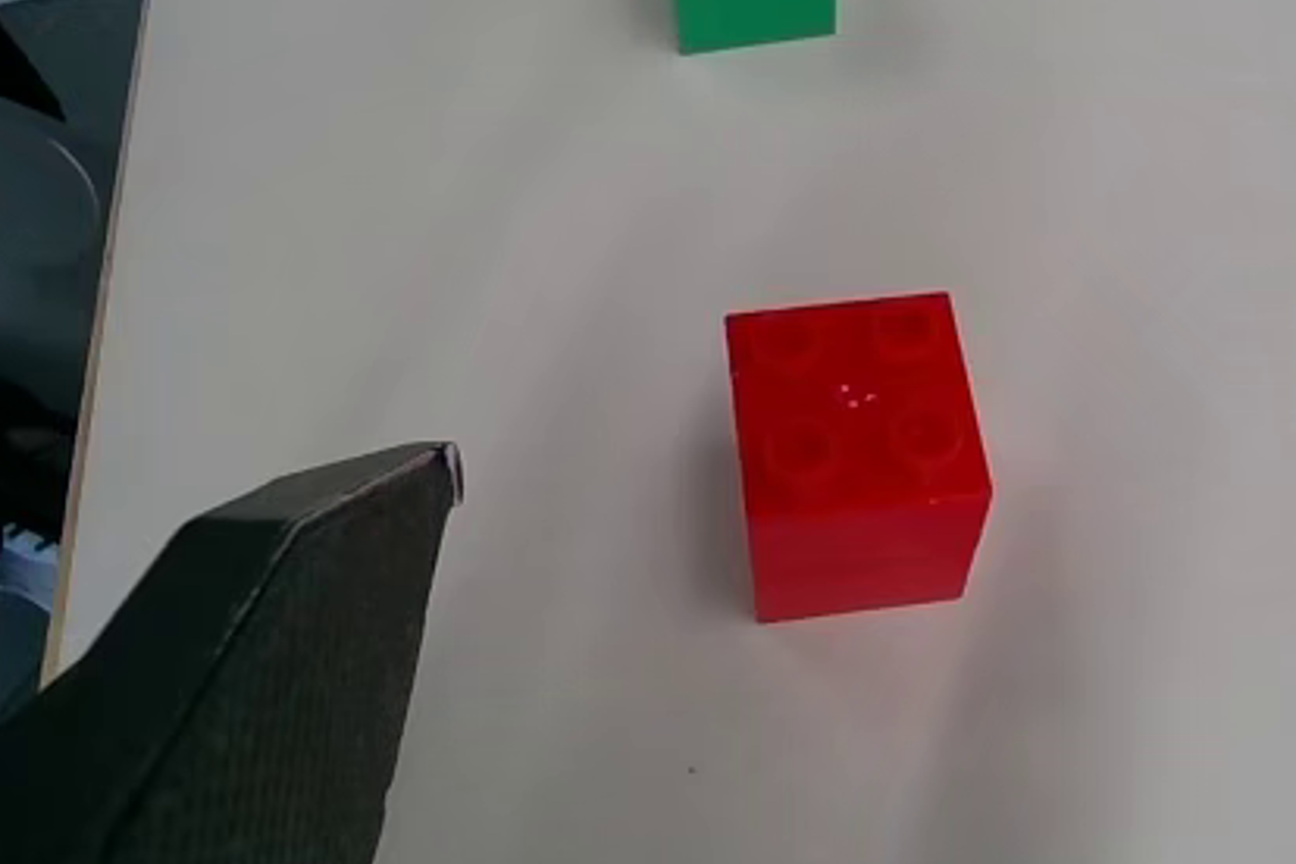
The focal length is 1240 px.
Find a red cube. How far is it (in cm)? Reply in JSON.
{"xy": [853, 408], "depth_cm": 15.6}
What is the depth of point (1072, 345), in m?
0.207
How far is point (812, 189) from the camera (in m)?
0.226
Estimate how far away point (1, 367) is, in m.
0.360
